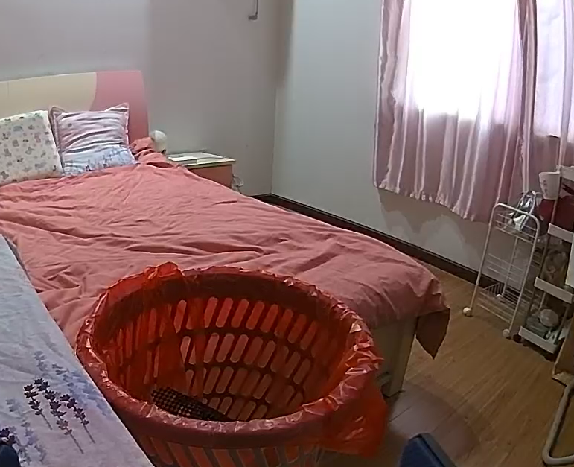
Input: Locate an orange slatted basket and estimate the distance from the camera (metres).
Output: 237,363, 0.56 metres
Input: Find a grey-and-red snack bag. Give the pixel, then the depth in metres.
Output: I can't spot any grey-and-red snack bag.
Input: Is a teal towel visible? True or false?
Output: False
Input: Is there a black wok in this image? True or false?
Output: False
Input: Which is farther from the spot the photo was taken from, the spot at 432,377 or the spot at 362,368? Reply in plain English.
Output: The spot at 432,377 is the farther one.
Input: How far does the spot at 418,61 lie from the point of view of this shot? Reply in plain English.
Output: It's about 2.46 metres away.
